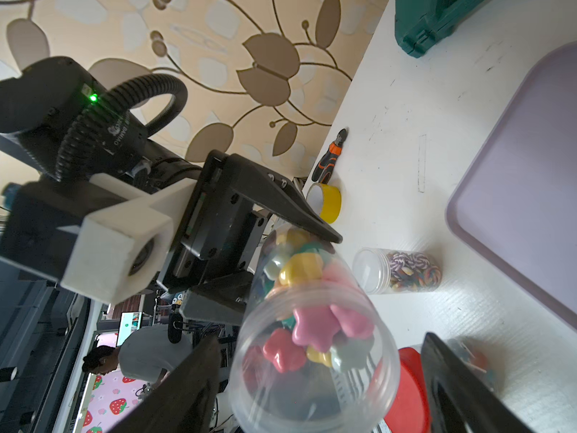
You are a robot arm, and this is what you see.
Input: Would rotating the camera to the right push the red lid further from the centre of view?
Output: no
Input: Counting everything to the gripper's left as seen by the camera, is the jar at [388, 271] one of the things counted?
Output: no
